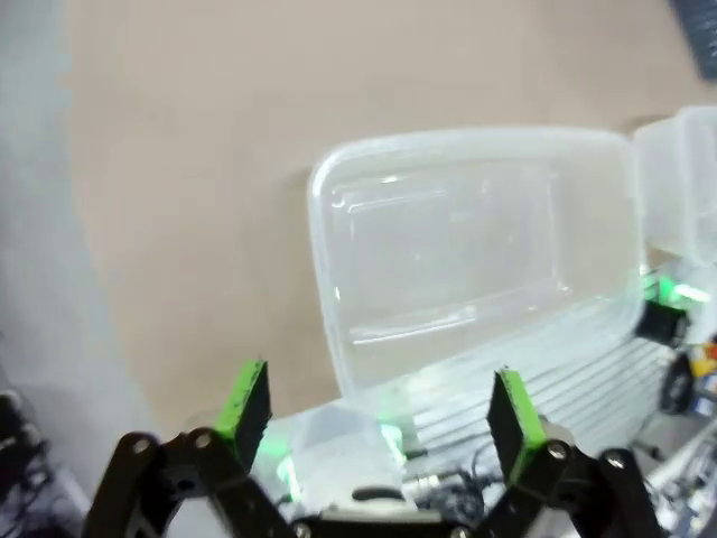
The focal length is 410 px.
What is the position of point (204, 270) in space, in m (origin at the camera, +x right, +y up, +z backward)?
(-0.143, 0.004, -0.361)

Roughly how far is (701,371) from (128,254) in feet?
3.612

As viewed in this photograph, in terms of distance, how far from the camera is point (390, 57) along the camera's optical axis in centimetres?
37.1

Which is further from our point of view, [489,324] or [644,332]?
[644,332]

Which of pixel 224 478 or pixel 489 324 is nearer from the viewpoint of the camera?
pixel 224 478

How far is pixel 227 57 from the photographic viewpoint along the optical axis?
1.102 ft

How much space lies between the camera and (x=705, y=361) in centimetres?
67.6

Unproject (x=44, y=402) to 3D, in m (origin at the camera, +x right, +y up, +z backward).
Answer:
(-1.130, -0.460, -1.097)

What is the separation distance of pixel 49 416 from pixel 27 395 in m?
0.117

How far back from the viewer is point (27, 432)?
3.474 feet

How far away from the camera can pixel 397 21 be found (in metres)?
0.366

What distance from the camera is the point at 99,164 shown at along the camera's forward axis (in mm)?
322

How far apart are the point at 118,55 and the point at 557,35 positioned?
1.662ft

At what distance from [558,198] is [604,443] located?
2.033 feet

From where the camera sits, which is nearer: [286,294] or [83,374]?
[286,294]

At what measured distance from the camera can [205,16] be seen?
323mm

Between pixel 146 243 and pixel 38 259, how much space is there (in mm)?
1089

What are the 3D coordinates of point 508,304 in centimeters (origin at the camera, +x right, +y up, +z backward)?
(16.9, -3.3, -43.8)

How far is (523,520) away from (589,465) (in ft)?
0.101

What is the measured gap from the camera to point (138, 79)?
31.9 centimetres

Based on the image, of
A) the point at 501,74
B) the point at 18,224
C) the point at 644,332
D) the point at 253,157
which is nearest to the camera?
the point at 253,157

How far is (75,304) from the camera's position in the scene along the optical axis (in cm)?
108.9

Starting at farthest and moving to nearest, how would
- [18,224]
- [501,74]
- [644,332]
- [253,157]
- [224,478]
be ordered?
1. [18,224]
2. [644,332]
3. [501,74]
4. [253,157]
5. [224,478]
